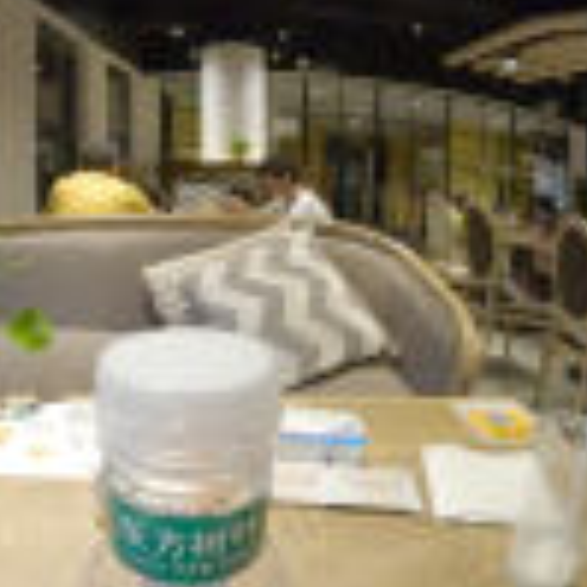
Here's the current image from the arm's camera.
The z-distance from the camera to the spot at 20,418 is 45.6 centimetres.
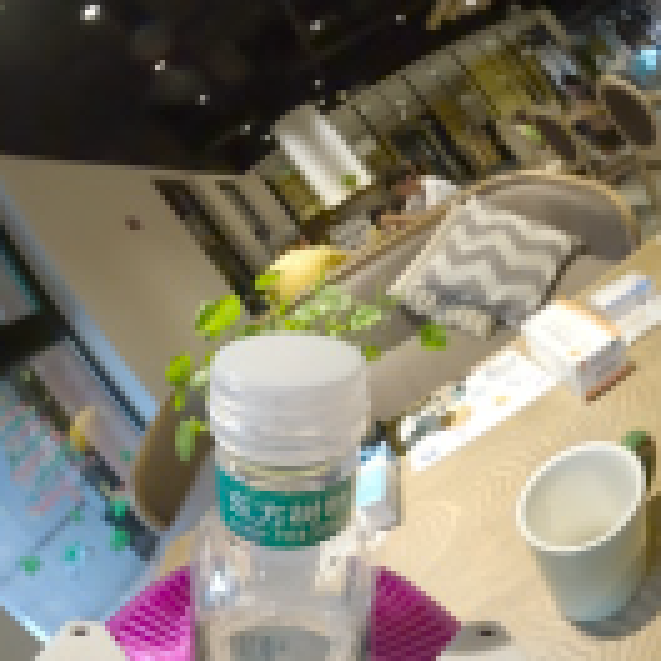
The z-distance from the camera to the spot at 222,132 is 479.4 centimetres.
